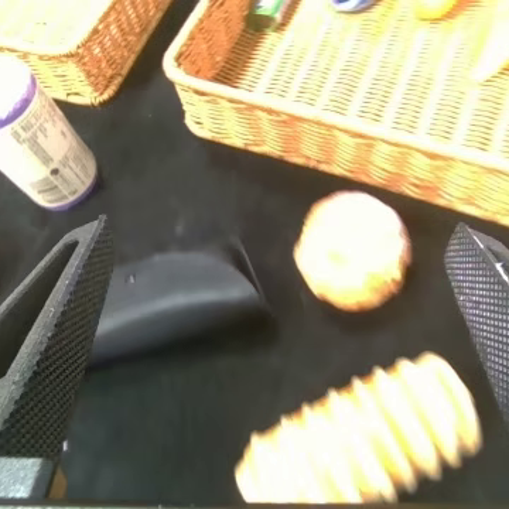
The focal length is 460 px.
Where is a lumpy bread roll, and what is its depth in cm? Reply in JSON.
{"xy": [354, 249], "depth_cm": 28.9}
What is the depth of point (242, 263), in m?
0.35
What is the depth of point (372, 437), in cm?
25.7
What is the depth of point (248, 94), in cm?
33.1
